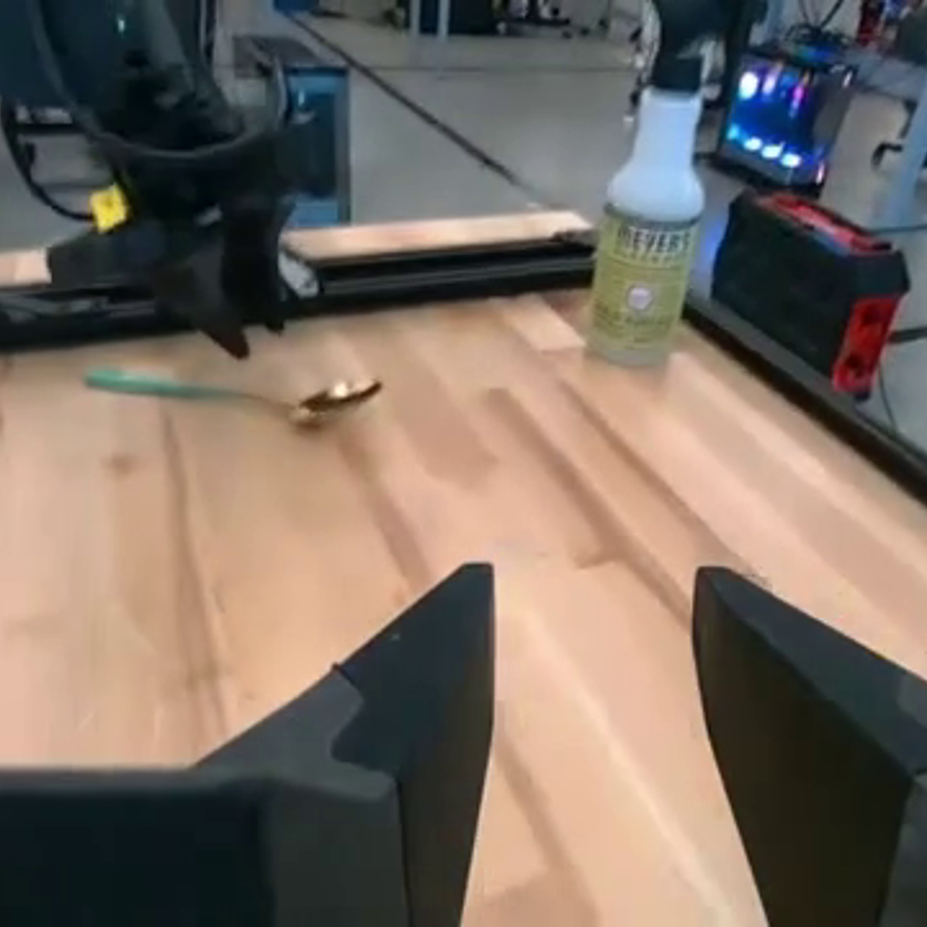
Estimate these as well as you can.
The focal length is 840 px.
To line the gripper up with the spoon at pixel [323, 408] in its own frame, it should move 13.7 cm left and 10.1 cm down.
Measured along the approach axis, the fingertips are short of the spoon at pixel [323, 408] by 41.4 cm.
